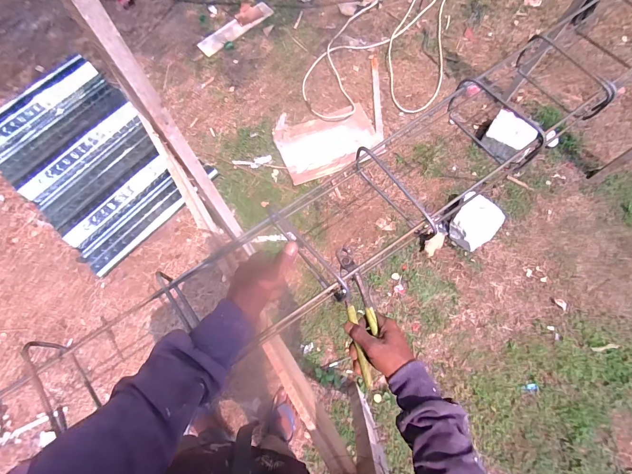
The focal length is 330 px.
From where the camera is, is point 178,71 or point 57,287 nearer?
point 57,287

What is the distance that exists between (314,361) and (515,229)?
106.8 cm

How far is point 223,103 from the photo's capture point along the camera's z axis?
1.72m

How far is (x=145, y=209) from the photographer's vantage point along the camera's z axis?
4.903ft

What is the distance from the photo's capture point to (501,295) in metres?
1.39

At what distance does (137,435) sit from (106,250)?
1.33 m

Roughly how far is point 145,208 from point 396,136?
1243 millimetres

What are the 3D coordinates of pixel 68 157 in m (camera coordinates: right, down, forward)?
(-1.205, -0.387, 1.600)

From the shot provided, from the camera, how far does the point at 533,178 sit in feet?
5.16

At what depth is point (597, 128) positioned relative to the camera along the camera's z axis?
1692mm

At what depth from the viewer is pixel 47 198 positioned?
155.7 cm

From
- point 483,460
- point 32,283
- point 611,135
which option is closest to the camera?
point 483,460

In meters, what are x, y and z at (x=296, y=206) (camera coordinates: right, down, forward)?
(-0.089, -0.140, 1.525)

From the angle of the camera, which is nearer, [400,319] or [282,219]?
[400,319]

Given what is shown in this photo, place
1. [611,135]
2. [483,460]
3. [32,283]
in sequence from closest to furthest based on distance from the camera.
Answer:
[483,460] < [32,283] < [611,135]

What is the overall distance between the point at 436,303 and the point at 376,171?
669 millimetres

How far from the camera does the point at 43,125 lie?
167.6 centimetres

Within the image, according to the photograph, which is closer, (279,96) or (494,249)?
(494,249)

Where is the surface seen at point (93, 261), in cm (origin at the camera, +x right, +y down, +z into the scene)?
(-94.1, 10.4, 139.4)

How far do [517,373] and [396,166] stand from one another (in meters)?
1.01

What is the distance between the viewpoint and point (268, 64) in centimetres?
177.8

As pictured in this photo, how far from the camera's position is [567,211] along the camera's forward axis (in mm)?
1536

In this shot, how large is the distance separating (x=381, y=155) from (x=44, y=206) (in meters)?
1.61
